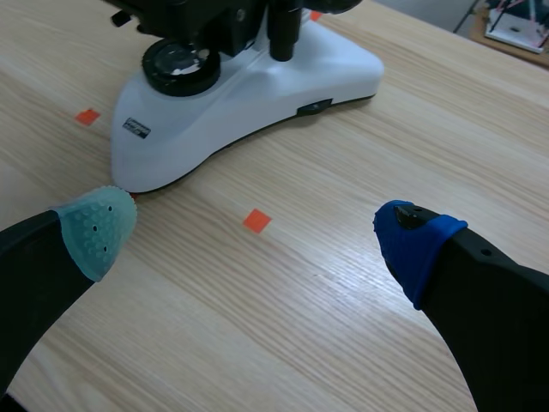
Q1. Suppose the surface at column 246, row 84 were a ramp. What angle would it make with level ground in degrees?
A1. 37

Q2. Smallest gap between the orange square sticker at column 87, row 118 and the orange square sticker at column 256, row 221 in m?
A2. 0.195

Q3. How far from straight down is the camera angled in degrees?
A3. 29

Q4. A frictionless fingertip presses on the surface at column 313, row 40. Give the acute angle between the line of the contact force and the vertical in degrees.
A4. 12

